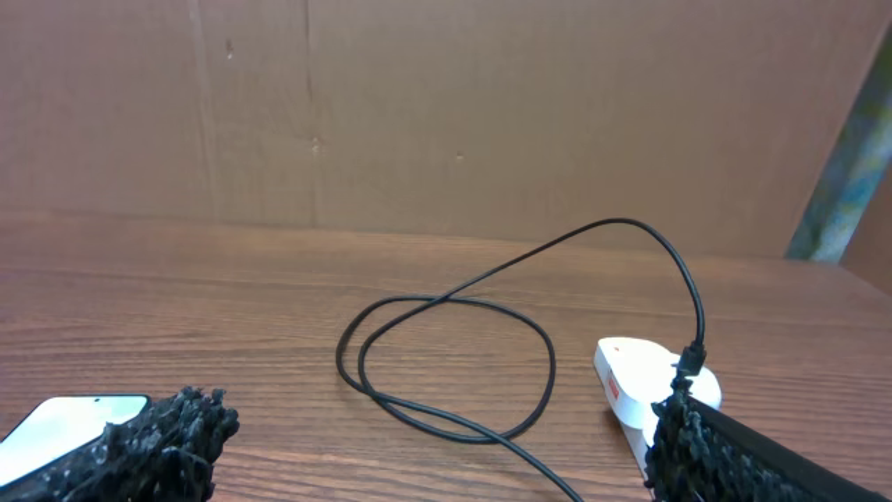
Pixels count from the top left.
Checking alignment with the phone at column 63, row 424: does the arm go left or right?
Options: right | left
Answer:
left
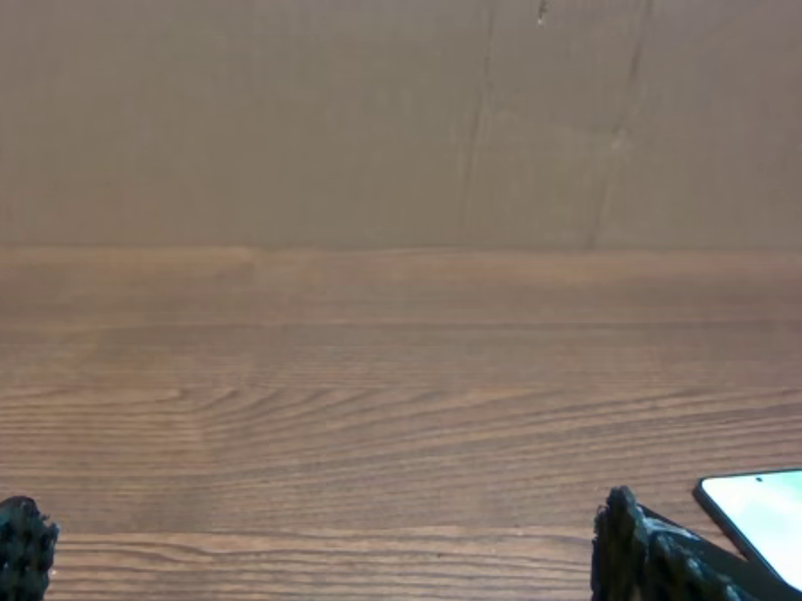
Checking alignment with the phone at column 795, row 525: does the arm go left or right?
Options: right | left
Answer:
right
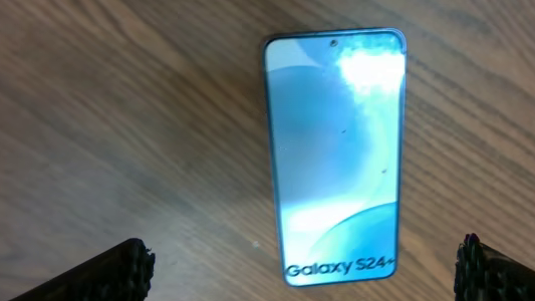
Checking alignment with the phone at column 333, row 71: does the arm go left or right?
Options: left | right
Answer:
right
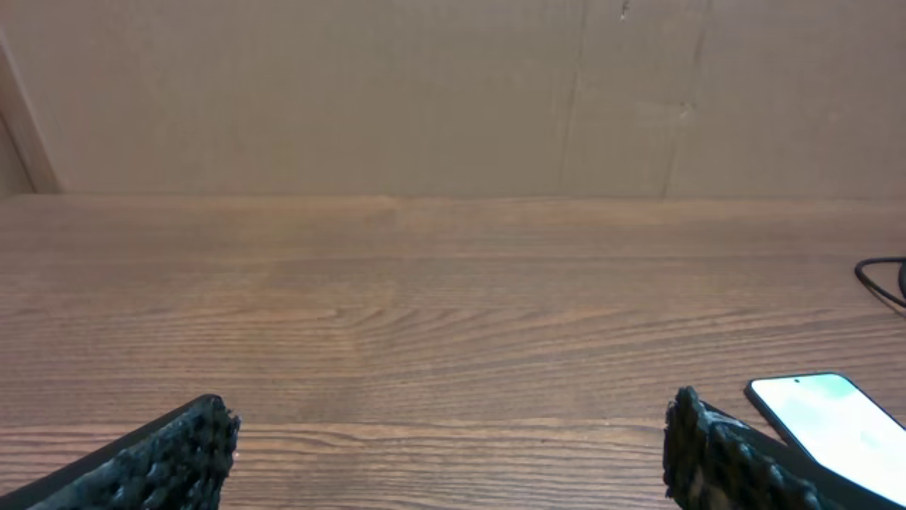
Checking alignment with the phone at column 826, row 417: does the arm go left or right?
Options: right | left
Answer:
right
